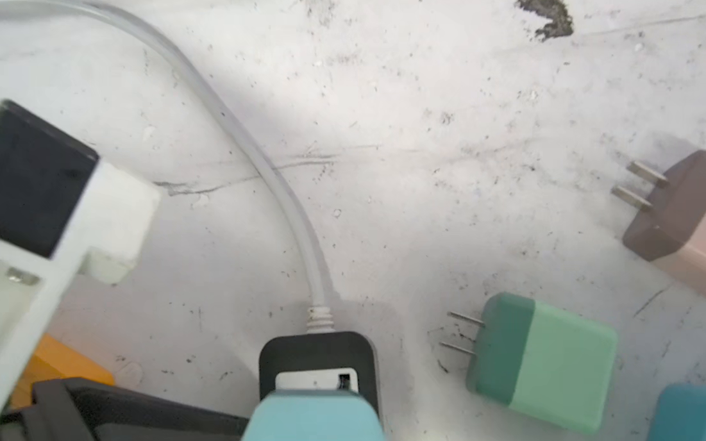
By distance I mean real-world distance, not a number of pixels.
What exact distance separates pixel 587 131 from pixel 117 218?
0.696ft

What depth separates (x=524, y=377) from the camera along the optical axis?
17.0 cm

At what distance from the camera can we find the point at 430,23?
0.250m

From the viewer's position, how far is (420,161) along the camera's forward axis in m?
0.228

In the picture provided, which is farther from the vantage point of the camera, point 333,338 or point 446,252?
point 446,252

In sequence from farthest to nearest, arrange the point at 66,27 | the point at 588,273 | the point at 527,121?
the point at 66,27 → the point at 527,121 → the point at 588,273

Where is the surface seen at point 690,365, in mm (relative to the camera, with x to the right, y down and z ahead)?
(139, 57, 193)

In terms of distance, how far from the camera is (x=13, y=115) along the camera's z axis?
3.95 inches

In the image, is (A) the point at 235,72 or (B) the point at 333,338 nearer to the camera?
(B) the point at 333,338

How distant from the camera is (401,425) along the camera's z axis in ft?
0.635

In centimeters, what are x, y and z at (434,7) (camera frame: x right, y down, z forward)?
(4.3, -10.8, 25.3)

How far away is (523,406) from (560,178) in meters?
0.104

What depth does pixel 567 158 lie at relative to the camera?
222mm

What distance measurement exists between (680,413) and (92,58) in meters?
0.347

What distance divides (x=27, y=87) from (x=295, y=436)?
307mm

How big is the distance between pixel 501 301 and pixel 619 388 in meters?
0.064

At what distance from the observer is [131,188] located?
116 mm

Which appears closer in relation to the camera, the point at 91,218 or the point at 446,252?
the point at 91,218

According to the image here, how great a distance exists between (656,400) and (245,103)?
0.237 meters

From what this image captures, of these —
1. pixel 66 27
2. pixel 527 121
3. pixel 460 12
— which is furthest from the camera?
pixel 66 27

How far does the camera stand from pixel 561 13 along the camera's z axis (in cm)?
24.4

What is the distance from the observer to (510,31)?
0.244 m

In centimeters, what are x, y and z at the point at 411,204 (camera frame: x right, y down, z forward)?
(2.8, -0.7, 22.2)
